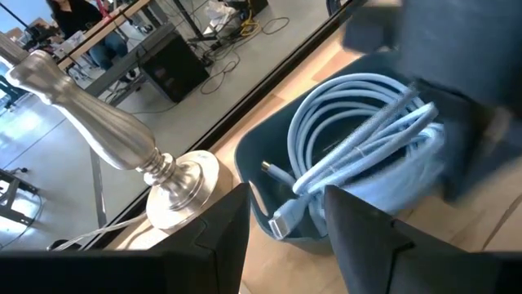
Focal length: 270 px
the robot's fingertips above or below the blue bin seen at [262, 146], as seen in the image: below
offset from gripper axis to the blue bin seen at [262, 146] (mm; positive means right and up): (-12, -45)
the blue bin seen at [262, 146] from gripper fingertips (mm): 196
